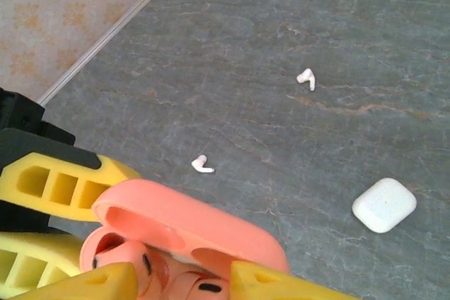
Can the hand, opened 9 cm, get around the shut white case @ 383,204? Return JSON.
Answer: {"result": true}
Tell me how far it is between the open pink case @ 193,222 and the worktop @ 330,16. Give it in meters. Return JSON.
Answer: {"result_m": 0.521}
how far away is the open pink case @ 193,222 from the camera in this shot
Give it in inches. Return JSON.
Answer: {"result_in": 3.7}
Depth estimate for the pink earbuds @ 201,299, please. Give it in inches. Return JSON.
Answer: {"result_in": 3.9}
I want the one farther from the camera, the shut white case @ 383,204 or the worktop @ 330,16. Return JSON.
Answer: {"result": "worktop"}
